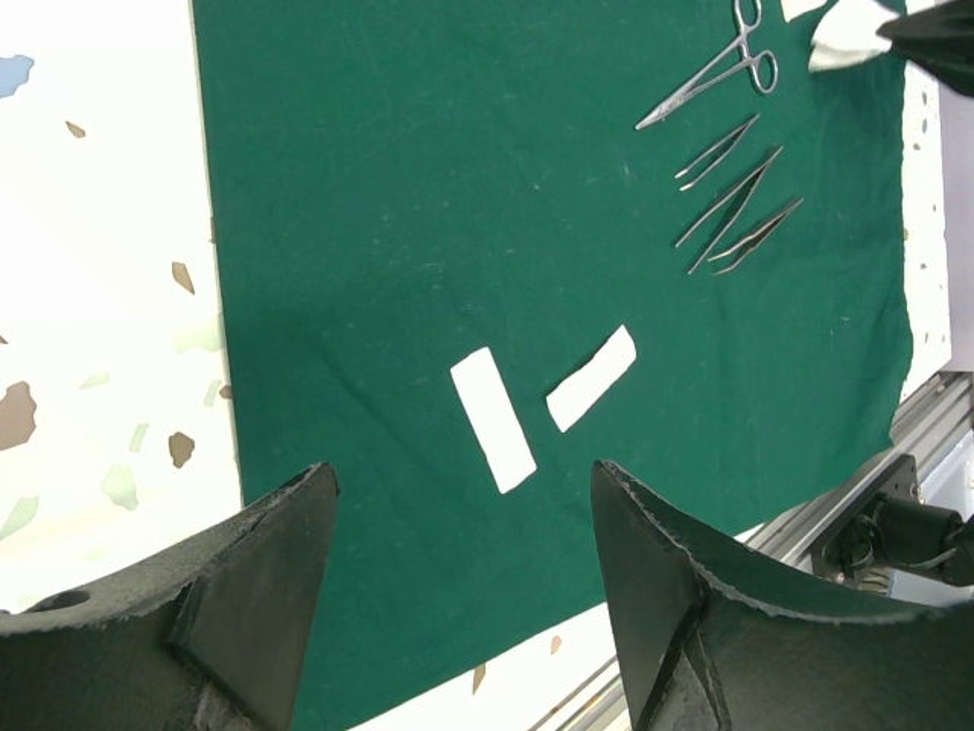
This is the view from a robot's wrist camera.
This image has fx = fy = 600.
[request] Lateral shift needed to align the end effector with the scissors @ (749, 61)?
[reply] 7.1 in to the right
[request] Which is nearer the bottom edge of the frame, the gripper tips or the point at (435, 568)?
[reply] the point at (435, 568)
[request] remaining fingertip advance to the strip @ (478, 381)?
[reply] 4.0 in
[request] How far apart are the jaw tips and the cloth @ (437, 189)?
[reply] 6.1 in
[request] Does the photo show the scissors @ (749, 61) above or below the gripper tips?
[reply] above
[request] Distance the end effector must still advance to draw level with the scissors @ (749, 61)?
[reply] 13.2 in
